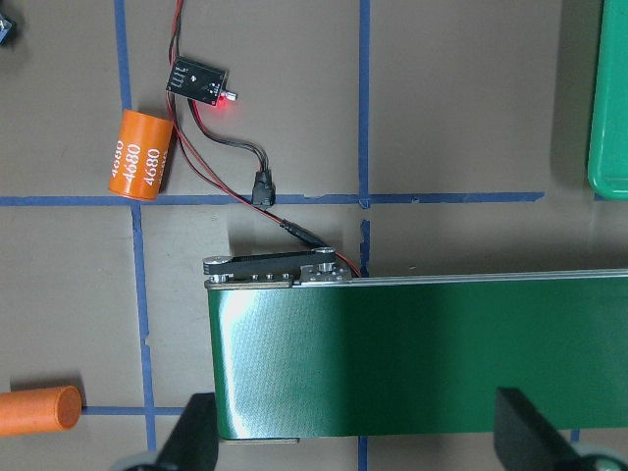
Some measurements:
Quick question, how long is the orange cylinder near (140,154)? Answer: 0.080 m
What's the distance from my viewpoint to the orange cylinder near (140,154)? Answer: 0.427 m
